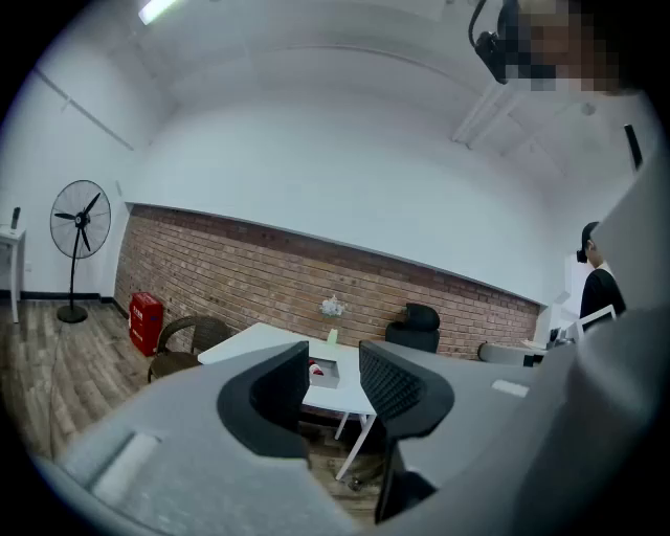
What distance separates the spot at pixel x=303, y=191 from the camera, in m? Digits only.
1.030
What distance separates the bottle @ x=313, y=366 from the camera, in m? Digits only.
0.599
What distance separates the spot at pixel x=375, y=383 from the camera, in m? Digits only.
0.090
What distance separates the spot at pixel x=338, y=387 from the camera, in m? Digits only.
0.548
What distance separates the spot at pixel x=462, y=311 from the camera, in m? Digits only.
1.119
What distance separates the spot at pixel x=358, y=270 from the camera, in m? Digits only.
1.129
